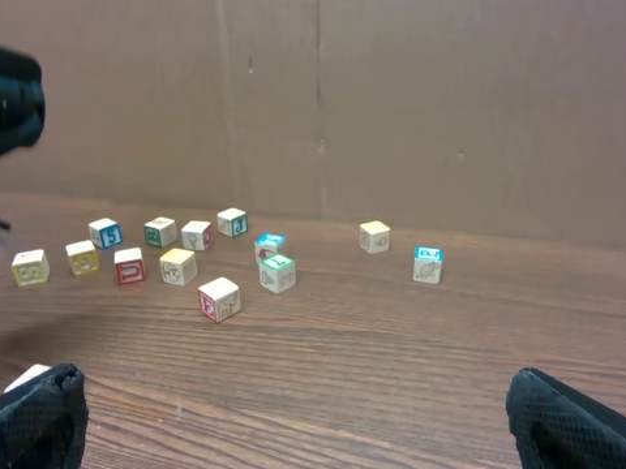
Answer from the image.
Swiping the lettered cube at <219, 292> toward the gripper: right or left, from the camera's view? -> Right
Facing the same way as the lens, would the lettered cube at <219, 292> be off to your right or left? -> Left
